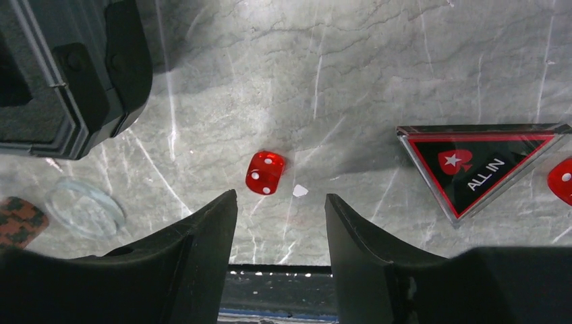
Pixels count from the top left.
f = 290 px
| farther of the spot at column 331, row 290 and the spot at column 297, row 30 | spot at column 331, row 290 |
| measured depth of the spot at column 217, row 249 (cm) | 10.8 |
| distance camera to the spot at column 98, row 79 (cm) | 9.6 |
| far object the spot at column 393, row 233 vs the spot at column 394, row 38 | spot at column 393, row 233 |
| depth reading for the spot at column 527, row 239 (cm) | 16.7 |
